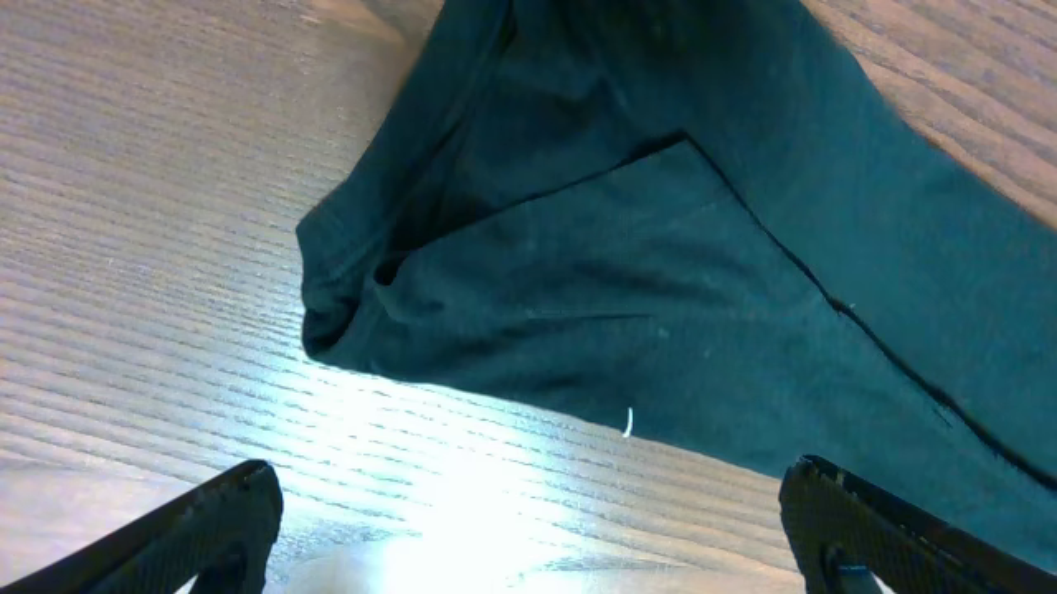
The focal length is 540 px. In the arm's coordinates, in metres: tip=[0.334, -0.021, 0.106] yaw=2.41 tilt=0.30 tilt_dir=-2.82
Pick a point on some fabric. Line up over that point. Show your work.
Fabric: at (644, 223)
Spot straight below the gripper: (485, 326)
Error right in the picture ≈ 0.061 m
Error up in the picture ≈ 0.040 m
Picture right, in the arm's axes = (cos(yaw), sin(yaw)) = (cos(2.41), sin(2.41)) = (-0.744, 0.668)
Picture up, in the arm's axes = (-sin(yaw), cos(yaw)) = (-0.668, -0.744)
Move = error right × picture right + error up × picture up = 0.061 × (-0.744, 0.668) + 0.040 × (-0.668, -0.744) = (-0.072, 0.011) m
New position = tip + move = (0.334, -0.021) + (-0.072, 0.011) = (0.262, -0.010) m
Length of the move = √((-0.072)² + 0.011²) = 0.073 m
Lined up to begin with (within 0.02 m)? 0.073 ≥ 0.02, so no
